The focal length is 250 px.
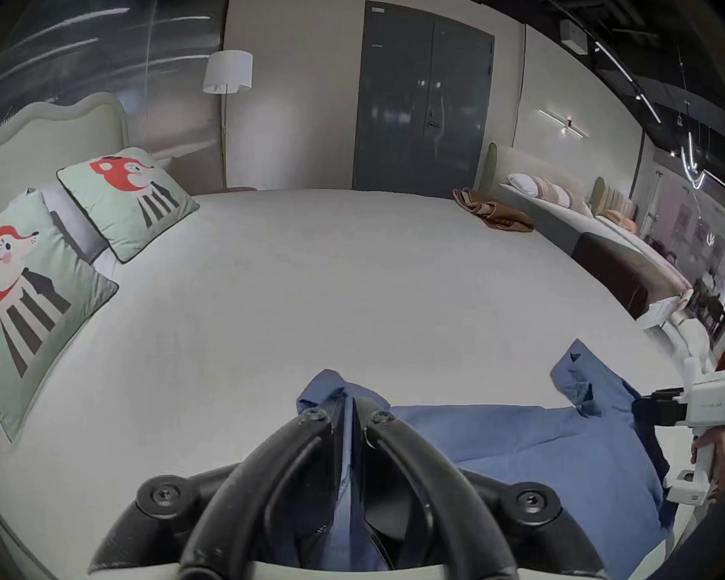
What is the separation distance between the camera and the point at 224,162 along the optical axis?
2.021 meters

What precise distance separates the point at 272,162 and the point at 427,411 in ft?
8.541

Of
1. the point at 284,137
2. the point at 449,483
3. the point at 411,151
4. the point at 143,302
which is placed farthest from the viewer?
the point at 411,151

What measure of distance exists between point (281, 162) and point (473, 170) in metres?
2.154

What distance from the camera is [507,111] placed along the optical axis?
2.052 metres

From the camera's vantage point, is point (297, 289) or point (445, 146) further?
point (445, 146)

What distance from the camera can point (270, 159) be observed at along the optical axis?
2.158m

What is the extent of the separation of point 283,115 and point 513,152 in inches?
99.54

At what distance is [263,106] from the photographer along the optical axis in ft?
5.990

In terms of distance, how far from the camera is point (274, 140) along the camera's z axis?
2.054m

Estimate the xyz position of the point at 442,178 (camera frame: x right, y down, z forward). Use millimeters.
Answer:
(931, -1291, 2559)

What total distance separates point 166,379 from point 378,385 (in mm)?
272

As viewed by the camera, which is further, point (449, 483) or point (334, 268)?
point (334, 268)

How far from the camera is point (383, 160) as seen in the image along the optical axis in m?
2.379

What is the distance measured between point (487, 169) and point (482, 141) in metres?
0.340

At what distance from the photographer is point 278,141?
81.36 inches

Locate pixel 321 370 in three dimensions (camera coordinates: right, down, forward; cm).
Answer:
(-4.9, 9.7, 28.3)

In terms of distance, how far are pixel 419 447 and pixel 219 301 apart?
39.5 cm

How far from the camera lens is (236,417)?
0.712 ft

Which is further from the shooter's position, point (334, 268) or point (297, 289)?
point (334, 268)

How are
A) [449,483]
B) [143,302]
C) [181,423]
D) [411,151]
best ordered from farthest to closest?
[411,151]
[143,302]
[181,423]
[449,483]

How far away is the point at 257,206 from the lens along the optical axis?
774 millimetres

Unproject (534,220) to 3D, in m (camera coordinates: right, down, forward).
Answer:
(1.578, -0.645, 1.856)
